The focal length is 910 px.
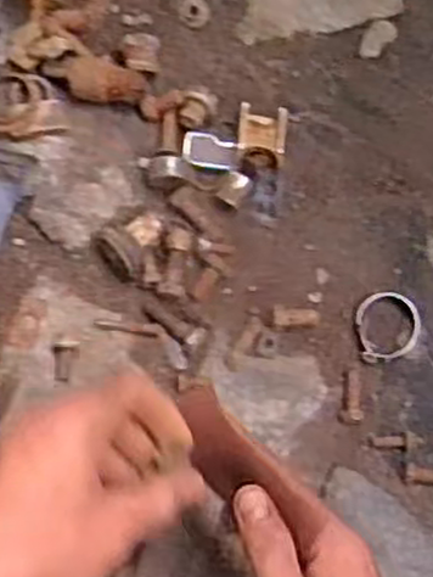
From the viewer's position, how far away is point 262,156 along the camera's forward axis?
1.799 ft

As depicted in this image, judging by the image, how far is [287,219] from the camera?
0.55 meters

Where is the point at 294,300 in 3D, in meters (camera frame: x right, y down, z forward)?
(0.047, 0.007, 0.543)

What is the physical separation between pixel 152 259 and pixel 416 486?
0.674 feet

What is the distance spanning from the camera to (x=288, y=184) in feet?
1.82

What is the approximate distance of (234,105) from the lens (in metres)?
0.56

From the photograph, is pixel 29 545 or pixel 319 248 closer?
pixel 29 545

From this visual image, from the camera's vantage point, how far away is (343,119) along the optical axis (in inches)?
22.26

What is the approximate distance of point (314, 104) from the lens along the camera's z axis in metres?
0.56

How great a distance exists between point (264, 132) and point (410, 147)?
0.305 ft

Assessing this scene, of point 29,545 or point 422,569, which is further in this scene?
point 422,569

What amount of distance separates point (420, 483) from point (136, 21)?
0.33 m

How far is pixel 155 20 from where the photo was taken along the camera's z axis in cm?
57.0

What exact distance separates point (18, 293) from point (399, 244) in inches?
8.99

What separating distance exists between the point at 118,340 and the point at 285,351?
0.320ft

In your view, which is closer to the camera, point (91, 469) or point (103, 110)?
point (91, 469)

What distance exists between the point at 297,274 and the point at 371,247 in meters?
0.05

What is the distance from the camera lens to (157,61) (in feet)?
1.81

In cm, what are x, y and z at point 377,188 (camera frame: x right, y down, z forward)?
(9.9, -6.2, 56.1)

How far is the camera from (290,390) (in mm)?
534

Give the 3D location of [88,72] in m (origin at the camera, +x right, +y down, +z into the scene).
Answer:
(-0.074, -0.125, 0.543)
